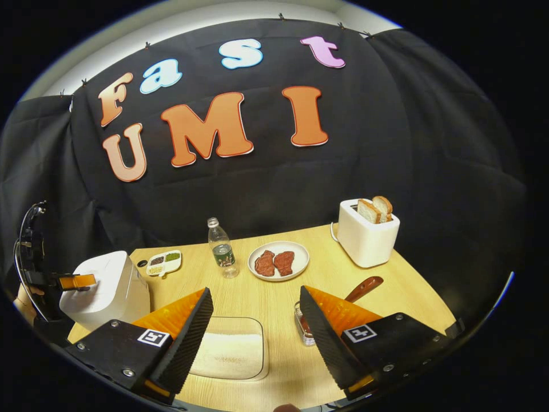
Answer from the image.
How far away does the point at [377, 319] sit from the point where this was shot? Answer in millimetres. Approximately 79mm.
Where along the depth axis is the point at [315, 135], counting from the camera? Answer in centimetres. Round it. The point at [315, 135] sits about 71cm away.
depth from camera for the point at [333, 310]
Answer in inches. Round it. Around 4in.
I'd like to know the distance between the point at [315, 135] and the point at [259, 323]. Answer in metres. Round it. Around 0.76m.
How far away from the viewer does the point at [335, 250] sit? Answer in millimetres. 597mm.
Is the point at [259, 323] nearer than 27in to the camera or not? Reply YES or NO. YES
